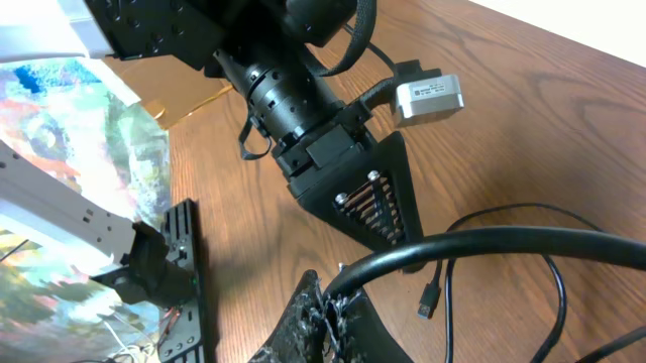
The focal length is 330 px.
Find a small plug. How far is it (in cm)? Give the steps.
Position in the image: (429, 300)
Edge pixels: (423, 318), (435, 281)
Span in pixels = √((435 − 423)² + (318 − 281)²) = 39 px
True span ≈ 4.5 cm
Depth = focal length × true span / span in pixels = 330 × 4.5 / 39 = 38.1 cm
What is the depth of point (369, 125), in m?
0.609
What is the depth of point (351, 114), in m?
0.197
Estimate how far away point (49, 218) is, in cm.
32.5
